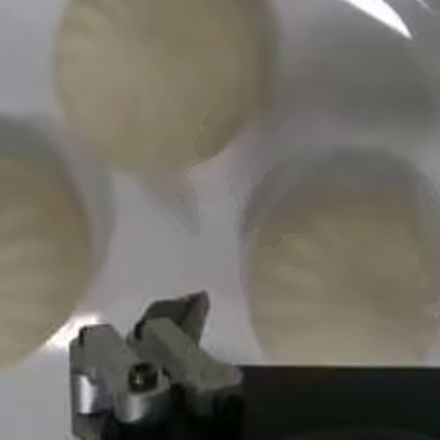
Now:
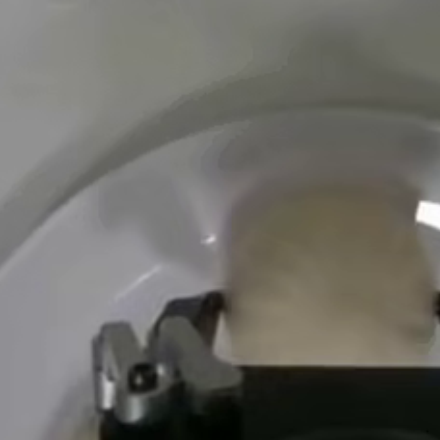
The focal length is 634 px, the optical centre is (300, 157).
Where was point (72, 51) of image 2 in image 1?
out of view
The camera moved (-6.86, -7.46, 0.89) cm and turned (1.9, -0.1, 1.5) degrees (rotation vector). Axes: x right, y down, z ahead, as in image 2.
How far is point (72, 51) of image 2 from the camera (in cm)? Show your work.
In image 1: out of view, so can't triangulate
Depth by eye ≈ 24.5 cm
